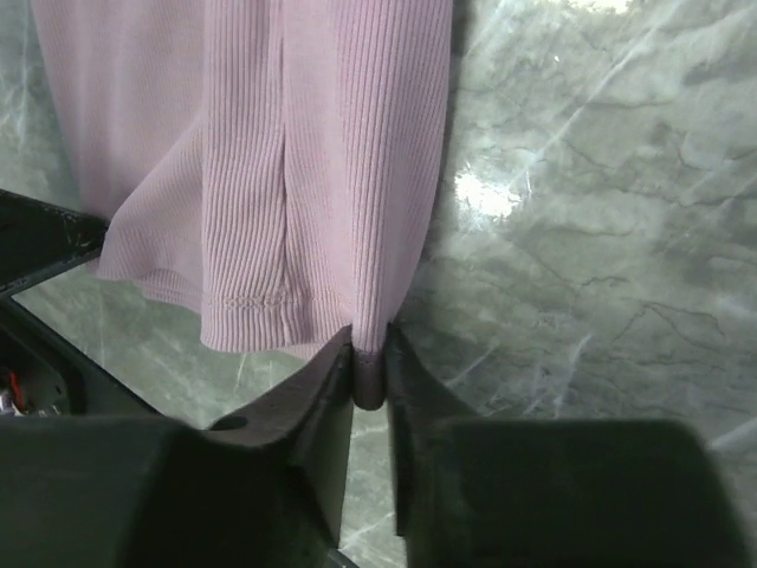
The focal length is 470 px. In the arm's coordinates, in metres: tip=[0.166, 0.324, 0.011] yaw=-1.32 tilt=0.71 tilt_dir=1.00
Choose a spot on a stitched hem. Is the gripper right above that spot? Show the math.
Stitched hem: at (251, 323)
Spot straight below the gripper: (377, 334)
Error right in the image ≈ -0.038 m
Error up in the image ≈ 0.002 m
Image right, in the arm's axes = (cos(yaw), sin(yaw)) = (cos(-1.32), sin(-1.32)) = (0.248, -0.969)
Image up, in the arm's axes = (-sin(yaw), cos(yaw)) = (0.969, 0.248)
Move = error right · image right + error up · image up = -0.038 · (0.248, -0.969) + 0.002 · (0.969, 0.248) = (-0.007, 0.037) m
Target = tip + move = (0.166, 0.324) + (-0.007, 0.037) = (0.159, 0.361) m
Length of the move = √((-0.007)² + 0.037²) = 0.038 m
Lined up (within 0.02 m)? 0.038 ≥ 0.02, so no
